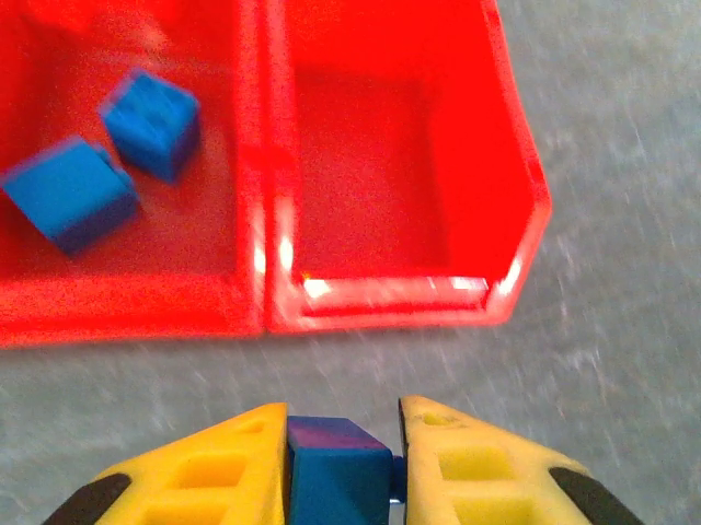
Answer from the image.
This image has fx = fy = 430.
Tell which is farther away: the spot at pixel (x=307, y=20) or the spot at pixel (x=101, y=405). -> Between the spot at pixel (x=307, y=20) and the spot at pixel (x=101, y=405), the more distant from the lens is the spot at pixel (x=307, y=20).
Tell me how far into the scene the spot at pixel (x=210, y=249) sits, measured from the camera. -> The z-distance from the camera to the spot at pixel (x=210, y=249) is 22.1 cm.
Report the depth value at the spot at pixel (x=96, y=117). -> The depth of the spot at pixel (x=96, y=117) is 23.1 cm.
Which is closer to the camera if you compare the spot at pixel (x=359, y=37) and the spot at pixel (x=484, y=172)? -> Between the spot at pixel (x=359, y=37) and the spot at pixel (x=484, y=172), the one closer to the camera is the spot at pixel (x=484, y=172).
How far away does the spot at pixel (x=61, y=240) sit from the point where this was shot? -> The range from the camera to the spot at pixel (x=61, y=240) is 18.6 cm.
